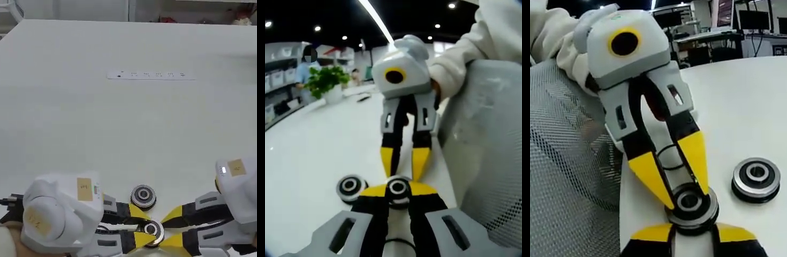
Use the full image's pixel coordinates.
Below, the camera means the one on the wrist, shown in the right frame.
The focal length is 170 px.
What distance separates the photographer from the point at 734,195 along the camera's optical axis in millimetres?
126

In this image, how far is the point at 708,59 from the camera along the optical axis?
3365mm

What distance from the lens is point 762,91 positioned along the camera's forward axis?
0.287 metres

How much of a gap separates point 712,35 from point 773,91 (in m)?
0.484

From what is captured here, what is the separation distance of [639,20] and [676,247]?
18.3 cm

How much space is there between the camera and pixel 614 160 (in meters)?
0.267

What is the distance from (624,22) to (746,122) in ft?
0.647

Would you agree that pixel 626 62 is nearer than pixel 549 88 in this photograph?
Yes

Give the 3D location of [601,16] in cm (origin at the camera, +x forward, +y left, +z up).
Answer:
(13.2, 6.1, 10.9)

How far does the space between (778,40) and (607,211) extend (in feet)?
7.515

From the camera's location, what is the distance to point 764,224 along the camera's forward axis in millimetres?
96

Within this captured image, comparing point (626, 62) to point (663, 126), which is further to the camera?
point (663, 126)

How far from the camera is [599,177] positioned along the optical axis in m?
0.219

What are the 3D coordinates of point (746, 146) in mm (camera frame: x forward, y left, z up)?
(176, -101, -19)

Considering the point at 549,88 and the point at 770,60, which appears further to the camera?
the point at 770,60

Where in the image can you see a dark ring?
[754, 197]

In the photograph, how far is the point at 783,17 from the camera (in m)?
2.050

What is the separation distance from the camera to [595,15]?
0.429 ft
